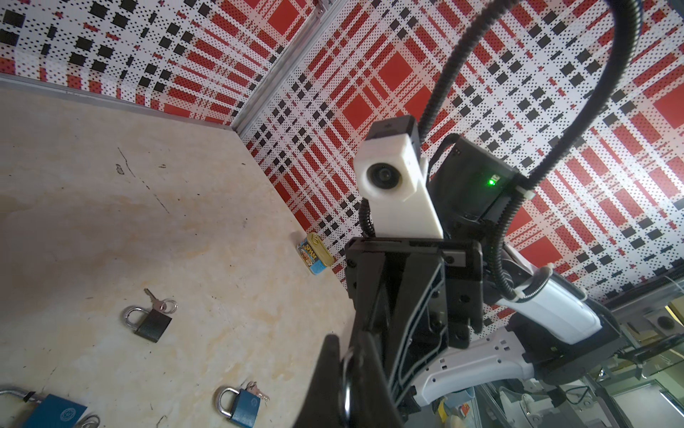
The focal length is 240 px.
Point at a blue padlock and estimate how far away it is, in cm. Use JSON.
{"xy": [241, 406], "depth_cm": 33.8}
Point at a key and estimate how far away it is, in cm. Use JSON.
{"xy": [253, 388], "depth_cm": 37.4}
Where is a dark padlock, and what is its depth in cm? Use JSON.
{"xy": [153, 326], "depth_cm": 31.8}
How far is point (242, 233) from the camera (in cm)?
54.7
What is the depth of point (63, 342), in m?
0.26
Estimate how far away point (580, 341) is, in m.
0.33
